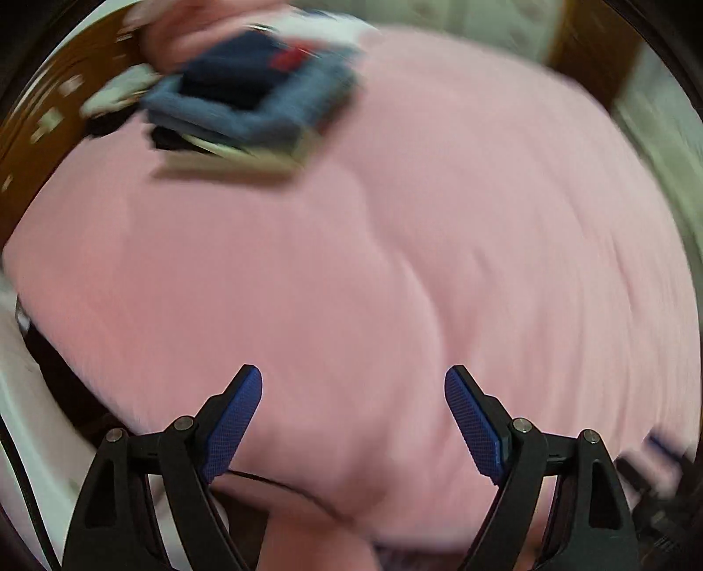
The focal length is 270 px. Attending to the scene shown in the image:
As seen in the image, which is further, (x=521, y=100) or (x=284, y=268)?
(x=521, y=100)

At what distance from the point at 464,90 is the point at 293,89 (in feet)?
1.491

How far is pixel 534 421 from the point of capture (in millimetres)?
194

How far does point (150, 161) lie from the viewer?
363mm

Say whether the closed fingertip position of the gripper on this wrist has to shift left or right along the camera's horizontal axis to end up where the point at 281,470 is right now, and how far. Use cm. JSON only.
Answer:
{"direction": "left", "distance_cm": 5.8}

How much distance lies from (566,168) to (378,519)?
0.602 metres

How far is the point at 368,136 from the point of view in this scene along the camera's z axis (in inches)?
14.02

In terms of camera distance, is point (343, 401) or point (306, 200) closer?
point (343, 401)

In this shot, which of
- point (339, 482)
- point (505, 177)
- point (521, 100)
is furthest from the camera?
point (521, 100)

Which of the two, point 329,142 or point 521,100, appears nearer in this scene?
point 329,142

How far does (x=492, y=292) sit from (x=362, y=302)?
134 millimetres

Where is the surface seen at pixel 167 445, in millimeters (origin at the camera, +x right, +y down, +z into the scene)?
(-56, 45, 60)

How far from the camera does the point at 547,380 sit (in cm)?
20.9

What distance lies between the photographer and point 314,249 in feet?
0.893

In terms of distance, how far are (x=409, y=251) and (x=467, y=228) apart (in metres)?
0.080

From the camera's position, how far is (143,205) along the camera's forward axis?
313 mm

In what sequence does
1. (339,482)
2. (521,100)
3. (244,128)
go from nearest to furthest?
1. (339,482)
2. (244,128)
3. (521,100)

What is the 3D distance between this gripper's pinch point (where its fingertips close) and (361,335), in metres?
0.106

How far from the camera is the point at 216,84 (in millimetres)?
212

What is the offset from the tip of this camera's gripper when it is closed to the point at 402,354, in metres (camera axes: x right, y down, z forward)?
(0.045, 0.014, 0.098)

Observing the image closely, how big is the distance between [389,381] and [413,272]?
107mm

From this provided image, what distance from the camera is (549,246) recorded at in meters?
0.272

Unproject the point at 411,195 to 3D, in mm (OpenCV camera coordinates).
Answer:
(73, -122, 302)

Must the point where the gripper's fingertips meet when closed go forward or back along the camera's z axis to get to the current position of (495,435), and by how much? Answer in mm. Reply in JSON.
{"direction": "back", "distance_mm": 61}

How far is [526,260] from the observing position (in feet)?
0.864

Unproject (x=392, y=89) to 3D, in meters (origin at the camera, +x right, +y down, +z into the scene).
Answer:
(0.088, -0.434, 0.437)

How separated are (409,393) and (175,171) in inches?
17.80
